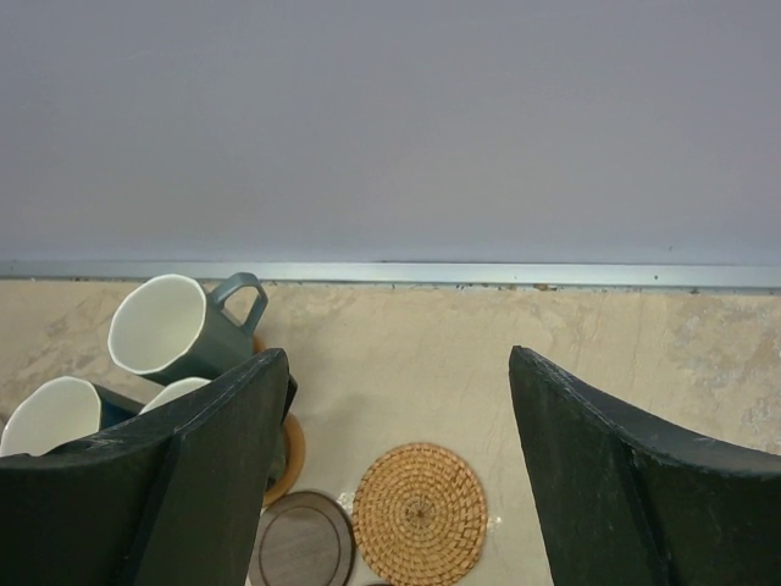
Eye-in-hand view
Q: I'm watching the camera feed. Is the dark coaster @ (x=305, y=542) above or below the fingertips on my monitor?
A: Below
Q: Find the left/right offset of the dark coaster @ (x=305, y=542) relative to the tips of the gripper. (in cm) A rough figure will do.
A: Left by 7 centimetres
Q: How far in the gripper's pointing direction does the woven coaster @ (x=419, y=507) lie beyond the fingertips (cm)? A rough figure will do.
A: Approx. 3 centimetres
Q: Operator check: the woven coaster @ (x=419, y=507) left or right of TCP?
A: Right
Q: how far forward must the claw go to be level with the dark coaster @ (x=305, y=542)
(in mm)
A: Approx. 14 millimetres
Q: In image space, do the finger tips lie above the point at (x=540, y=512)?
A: Yes
